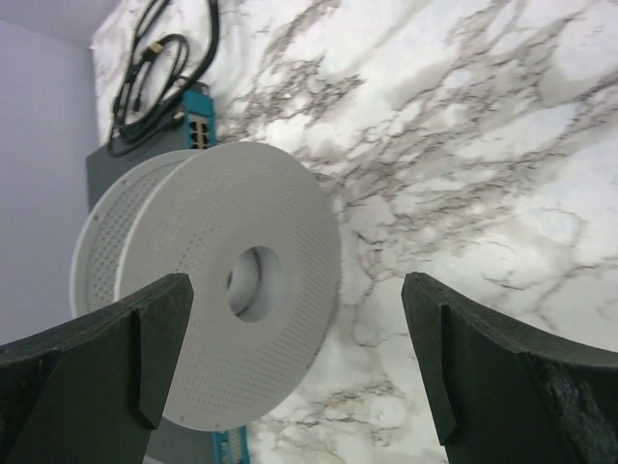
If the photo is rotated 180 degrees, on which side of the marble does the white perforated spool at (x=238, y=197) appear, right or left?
Right
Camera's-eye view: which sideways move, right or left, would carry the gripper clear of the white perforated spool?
Right
